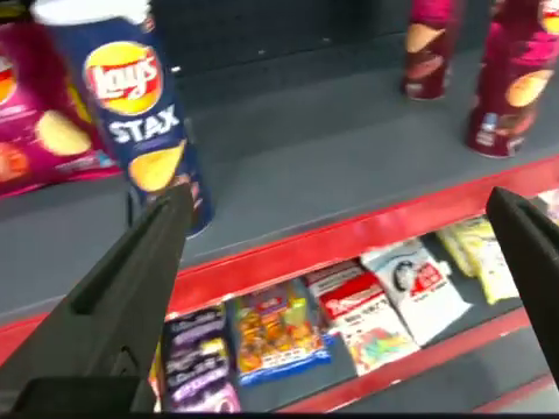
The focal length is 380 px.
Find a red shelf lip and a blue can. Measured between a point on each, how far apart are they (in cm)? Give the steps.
Red shelf lip: pixel (335, 397), depth ≈ 66.0 cm
Blue can: pixel (100, 29), depth ≈ 23.4 cm
Difference in the image plane ≈ 46.4 cm
Depth difference = 66.0 - 23.4 = 42.6 cm
Straight-line distance = √(difference in the image plane² + depth difference²) = √(46.4² + 42.6²) = 63.0 cm
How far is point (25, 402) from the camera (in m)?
0.061
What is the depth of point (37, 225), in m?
0.395
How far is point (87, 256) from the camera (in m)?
0.359
